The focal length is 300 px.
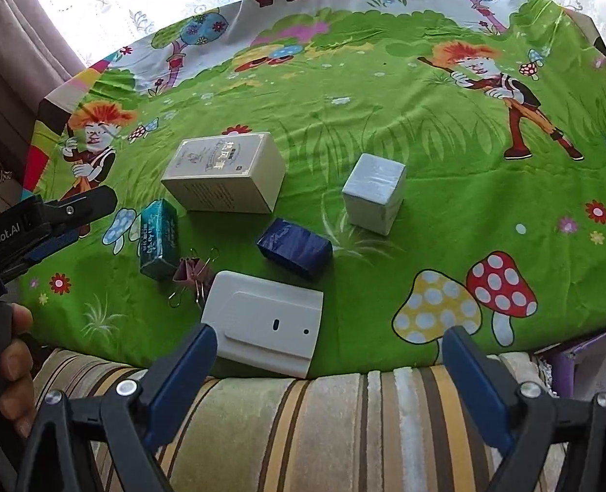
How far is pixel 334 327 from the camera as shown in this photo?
20.5 centimetres

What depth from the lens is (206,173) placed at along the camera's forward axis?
23.1 centimetres

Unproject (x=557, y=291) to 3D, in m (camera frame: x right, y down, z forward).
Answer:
(0.197, 0.038, 0.169)

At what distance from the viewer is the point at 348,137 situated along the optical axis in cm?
28.2

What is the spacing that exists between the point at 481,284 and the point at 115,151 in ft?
1.661

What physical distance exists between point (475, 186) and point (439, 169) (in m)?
0.036

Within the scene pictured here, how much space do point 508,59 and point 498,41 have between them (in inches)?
2.19

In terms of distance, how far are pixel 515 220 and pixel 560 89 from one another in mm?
244

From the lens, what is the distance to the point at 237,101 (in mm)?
359

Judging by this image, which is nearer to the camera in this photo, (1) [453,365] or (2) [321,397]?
(1) [453,365]

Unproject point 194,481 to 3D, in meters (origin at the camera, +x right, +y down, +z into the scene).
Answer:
(-0.059, 0.120, 0.111)

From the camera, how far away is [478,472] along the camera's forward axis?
0.297ft

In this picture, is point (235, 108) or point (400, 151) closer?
point (400, 151)

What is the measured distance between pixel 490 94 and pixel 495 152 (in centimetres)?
11.0

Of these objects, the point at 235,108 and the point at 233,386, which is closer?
the point at 233,386

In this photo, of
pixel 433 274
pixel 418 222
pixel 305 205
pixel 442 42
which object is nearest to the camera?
pixel 433 274

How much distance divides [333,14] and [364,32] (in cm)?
9.0

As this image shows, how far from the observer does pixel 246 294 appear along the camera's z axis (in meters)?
0.203

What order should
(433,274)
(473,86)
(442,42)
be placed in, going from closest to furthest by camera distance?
(433,274) < (473,86) < (442,42)

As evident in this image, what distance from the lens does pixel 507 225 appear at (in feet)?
0.669

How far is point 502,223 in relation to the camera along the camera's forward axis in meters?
0.206

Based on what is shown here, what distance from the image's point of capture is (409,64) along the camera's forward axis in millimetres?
325

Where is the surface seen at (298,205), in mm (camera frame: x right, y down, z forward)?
(-4, -35, 258)
